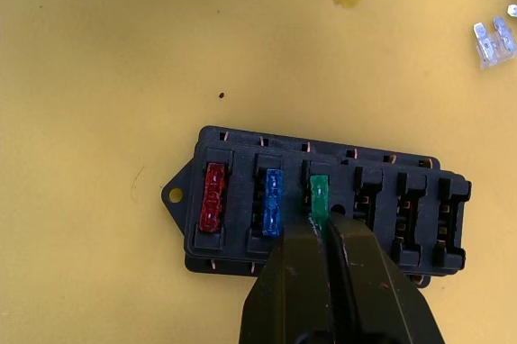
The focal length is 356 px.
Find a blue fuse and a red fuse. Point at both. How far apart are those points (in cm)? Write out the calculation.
Blue fuse: at (273, 205), depth ≈ 10.7 cm
Red fuse: at (212, 198), depth ≈ 10.6 cm
Offset in the image plane ≈ 1.8 cm
Depth offset = 10.7 - 10.6 = 0.1 cm
Straight-line distance = √(offset in the image plane² + depth offset²) = √(1.8² + 0.1²) = 1.8 cm
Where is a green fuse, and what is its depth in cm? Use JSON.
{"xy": [318, 196], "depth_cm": 10.5}
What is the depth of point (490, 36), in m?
0.149
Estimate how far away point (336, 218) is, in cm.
10.0
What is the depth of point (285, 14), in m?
0.134
